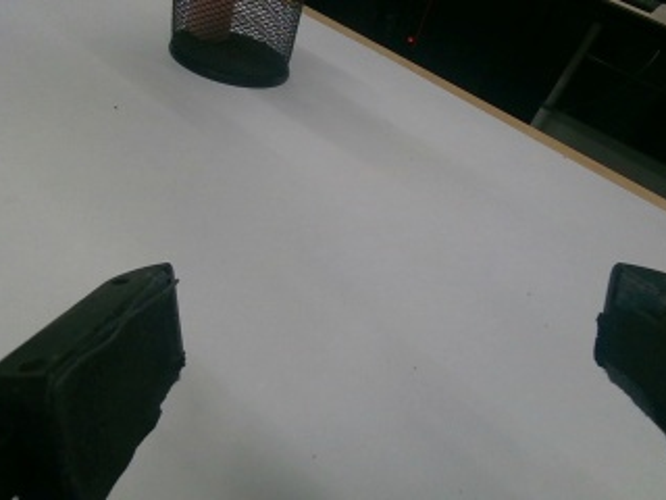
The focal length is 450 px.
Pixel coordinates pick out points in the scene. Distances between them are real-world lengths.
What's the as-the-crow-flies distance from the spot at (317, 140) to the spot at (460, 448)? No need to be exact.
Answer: My estimate is 0.19 metres.
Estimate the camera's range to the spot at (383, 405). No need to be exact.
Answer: The depth is 0.15 metres.
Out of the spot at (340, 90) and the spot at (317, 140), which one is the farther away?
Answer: I think the spot at (340, 90).
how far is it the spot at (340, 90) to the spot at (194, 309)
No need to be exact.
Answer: 0.24 metres
